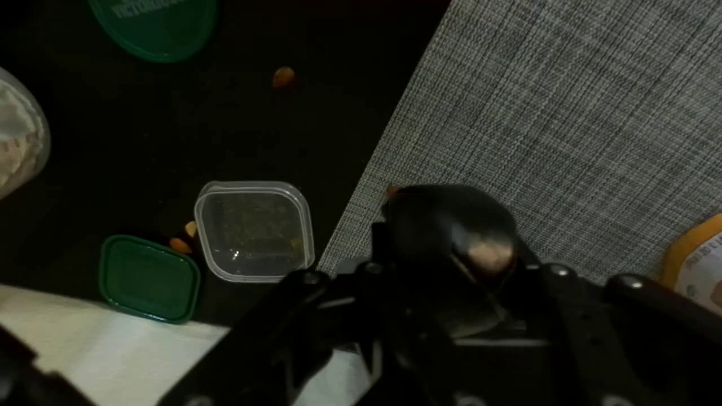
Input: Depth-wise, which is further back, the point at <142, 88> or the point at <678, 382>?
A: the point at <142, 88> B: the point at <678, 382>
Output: A
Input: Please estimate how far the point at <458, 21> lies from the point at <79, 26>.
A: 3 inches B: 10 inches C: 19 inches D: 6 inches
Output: B
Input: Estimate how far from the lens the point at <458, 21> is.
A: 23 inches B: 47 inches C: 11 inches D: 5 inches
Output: C
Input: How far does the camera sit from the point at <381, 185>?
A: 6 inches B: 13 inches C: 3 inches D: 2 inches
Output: B
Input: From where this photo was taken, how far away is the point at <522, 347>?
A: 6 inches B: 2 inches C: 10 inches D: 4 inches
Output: D
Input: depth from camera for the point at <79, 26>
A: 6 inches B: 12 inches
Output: B
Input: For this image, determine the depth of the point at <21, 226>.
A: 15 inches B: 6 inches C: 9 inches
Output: A
